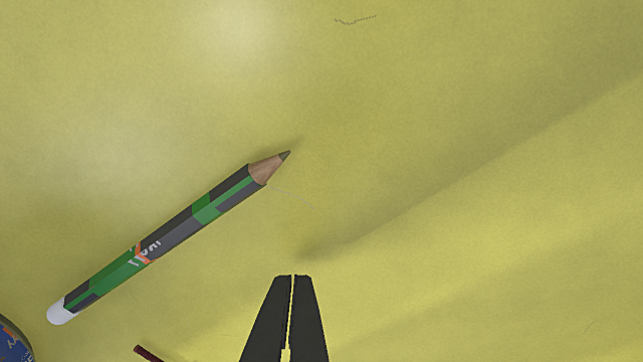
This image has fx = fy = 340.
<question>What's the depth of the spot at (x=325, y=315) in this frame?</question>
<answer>Its depth is about 13.3 centimeters.</answer>
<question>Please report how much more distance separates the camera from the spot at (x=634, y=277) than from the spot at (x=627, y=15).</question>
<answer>by 4.0 centimeters</answer>
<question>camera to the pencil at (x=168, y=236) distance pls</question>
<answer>Close to 10.5 centimeters.</answer>
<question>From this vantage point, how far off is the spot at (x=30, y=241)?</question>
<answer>Estimated at 11.9 centimeters.</answer>
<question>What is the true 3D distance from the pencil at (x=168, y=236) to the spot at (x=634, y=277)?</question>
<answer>They're about 15.8 centimeters apart.</answer>
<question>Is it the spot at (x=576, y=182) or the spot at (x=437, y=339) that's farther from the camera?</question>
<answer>the spot at (x=437, y=339)</answer>
